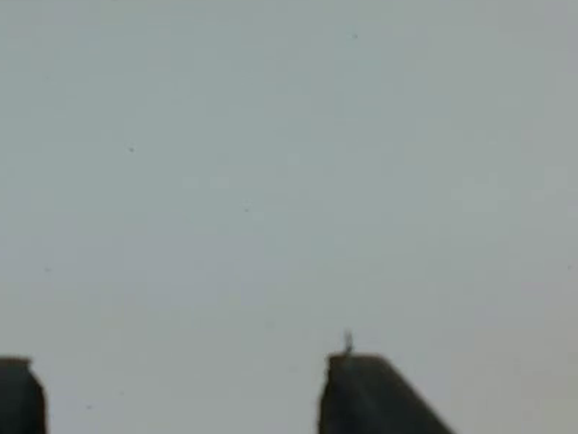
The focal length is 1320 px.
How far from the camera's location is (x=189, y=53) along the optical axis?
0.359 meters

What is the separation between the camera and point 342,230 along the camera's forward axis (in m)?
0.316

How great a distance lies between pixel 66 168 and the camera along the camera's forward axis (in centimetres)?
32.4

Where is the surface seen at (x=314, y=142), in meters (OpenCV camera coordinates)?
(0.006, -0.019, 0.336)

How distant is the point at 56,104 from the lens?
34.0 centimetres

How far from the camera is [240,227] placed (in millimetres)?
314

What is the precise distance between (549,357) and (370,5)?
12.8 cm

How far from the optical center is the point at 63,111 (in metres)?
0.339

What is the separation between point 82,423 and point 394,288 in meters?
0.078

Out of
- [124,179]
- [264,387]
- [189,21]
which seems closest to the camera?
[264,387]

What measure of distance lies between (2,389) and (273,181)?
0.727ft

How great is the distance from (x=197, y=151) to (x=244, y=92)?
26 millimetres

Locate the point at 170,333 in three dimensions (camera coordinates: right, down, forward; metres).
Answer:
(-0.026, 0.026, 0.291)

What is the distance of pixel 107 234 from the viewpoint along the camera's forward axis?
30.9cm

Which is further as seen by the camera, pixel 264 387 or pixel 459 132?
pixel 459 132

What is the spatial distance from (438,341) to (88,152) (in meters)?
0.099

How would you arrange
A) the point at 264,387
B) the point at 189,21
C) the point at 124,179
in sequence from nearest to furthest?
the point at 264,387
the point at 124,179
the point at 189,21

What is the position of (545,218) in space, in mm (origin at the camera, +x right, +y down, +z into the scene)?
(60, 0, 322)

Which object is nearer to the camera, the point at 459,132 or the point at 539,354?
the point at 539,354

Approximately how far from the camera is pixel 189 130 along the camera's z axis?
0.336m

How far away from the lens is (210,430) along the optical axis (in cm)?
27.4

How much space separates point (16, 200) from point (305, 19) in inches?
4.12
